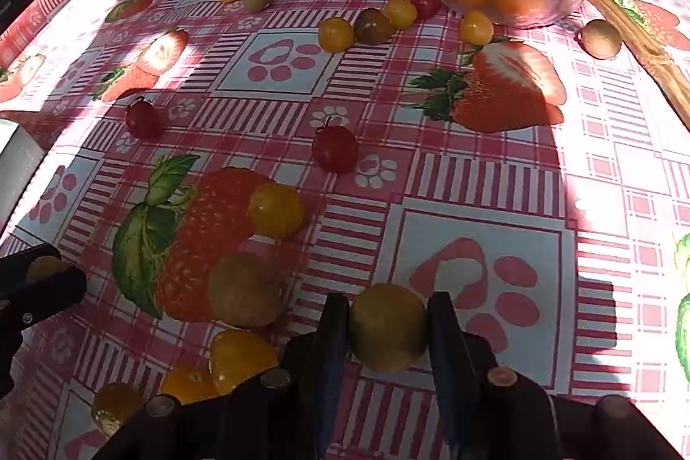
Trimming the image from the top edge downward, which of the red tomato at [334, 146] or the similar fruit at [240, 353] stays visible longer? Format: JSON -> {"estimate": "the similar fruit"}
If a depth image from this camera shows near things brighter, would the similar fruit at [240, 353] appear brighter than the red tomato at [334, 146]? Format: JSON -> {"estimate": "yes"}
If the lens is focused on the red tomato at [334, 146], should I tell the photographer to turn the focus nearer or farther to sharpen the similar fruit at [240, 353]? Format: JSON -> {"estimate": "nearer"}
